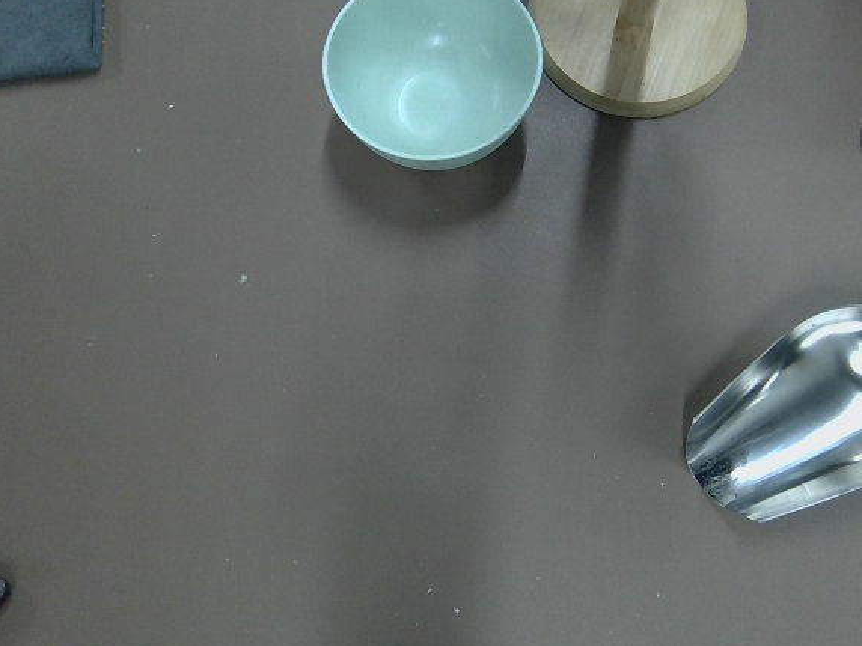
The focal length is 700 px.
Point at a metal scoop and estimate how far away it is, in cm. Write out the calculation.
Pixel: (846, 401)
Edges: (799, 325), (861, 486)
Size in pixels = sqrt((861 - 799)**2 + (486 - 325)**2) = 173 px
Actual size ~ 9.6 cm
Distance from the camera = focal length * actual size / size in pixels = 700 * 9.6 / 173 = 38.8 cm
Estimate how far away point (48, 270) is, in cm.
46.3
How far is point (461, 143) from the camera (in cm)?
45.9
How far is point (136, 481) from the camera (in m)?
0.431
